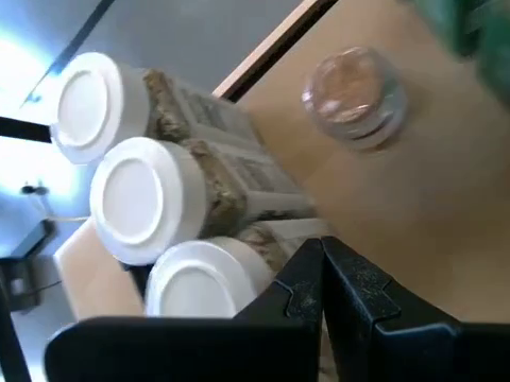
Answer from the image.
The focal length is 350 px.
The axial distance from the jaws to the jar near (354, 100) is 44 millimeters.
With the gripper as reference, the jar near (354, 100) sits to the right.
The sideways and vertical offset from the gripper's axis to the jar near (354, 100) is 17 millimeters to the right and 44 millimeters up.
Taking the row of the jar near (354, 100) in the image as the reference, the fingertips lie below it.
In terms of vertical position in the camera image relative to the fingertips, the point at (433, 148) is further up.
